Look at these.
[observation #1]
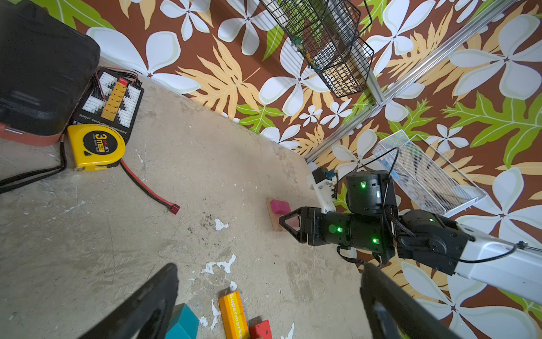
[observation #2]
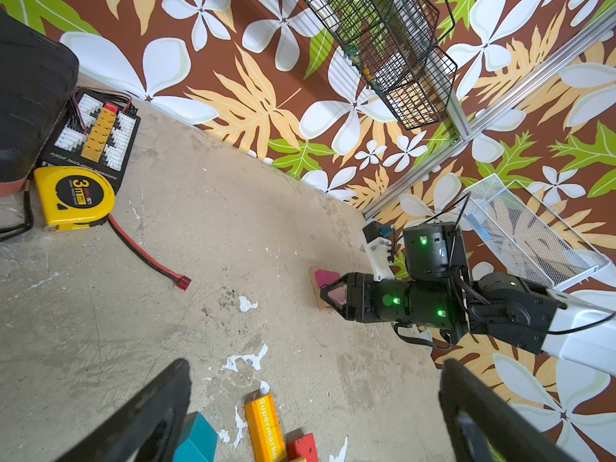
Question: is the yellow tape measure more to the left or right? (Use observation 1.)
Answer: left

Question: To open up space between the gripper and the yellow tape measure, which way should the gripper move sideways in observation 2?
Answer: right

